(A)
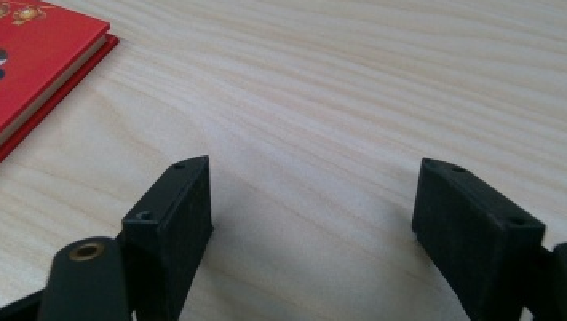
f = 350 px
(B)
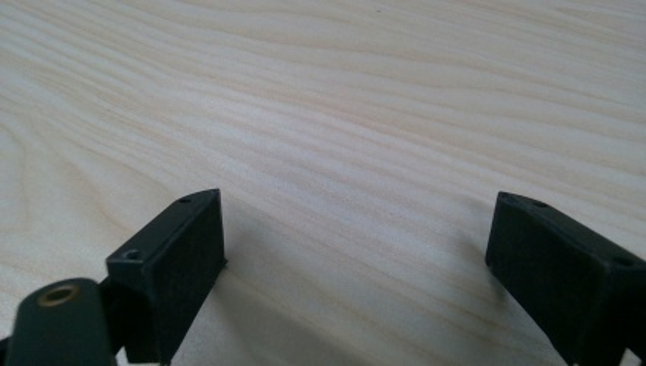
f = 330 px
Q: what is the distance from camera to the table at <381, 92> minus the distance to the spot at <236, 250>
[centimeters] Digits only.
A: 3.2
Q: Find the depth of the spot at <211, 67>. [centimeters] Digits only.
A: 14.2
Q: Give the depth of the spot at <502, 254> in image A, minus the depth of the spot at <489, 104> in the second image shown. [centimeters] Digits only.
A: -7.0
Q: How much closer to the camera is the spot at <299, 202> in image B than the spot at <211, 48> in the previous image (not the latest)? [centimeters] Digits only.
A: 3.5
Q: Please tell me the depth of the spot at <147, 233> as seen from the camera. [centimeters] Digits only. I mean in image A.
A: 6.1
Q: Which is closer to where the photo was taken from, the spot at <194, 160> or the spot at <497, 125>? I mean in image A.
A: spot at <194, 160>
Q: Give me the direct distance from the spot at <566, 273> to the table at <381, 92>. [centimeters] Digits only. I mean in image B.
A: 9.3
